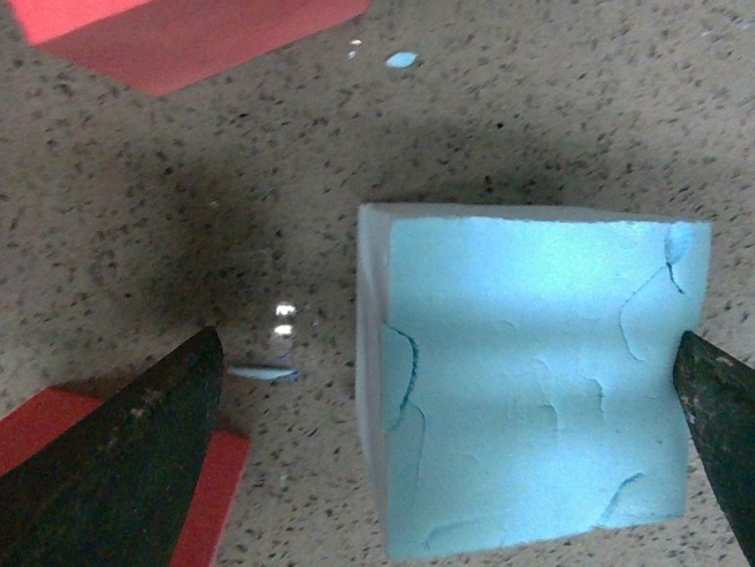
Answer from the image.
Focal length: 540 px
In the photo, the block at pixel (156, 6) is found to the left of the gripper.
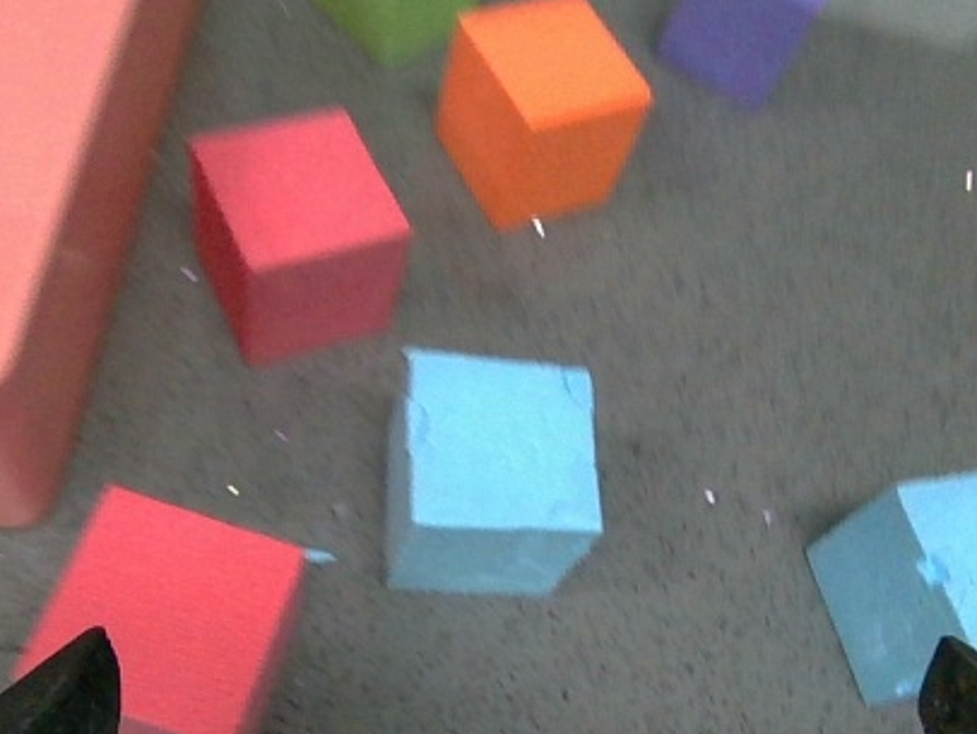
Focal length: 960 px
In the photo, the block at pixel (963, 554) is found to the right of the gripper.
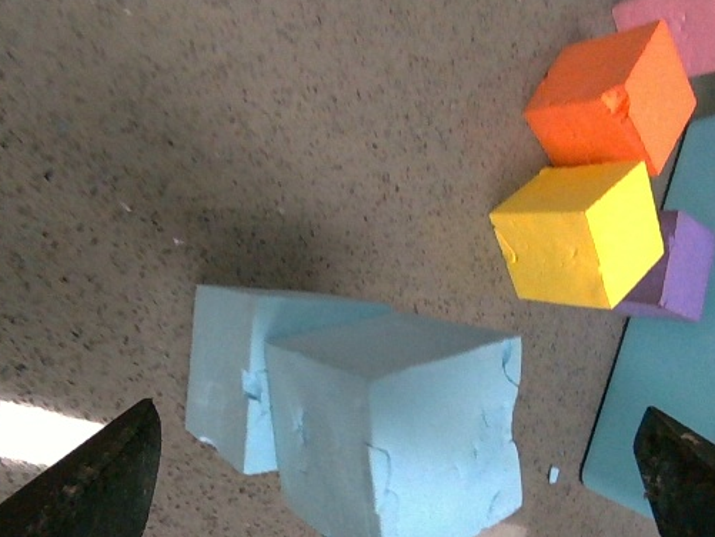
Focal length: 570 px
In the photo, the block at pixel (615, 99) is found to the right of the gripper.
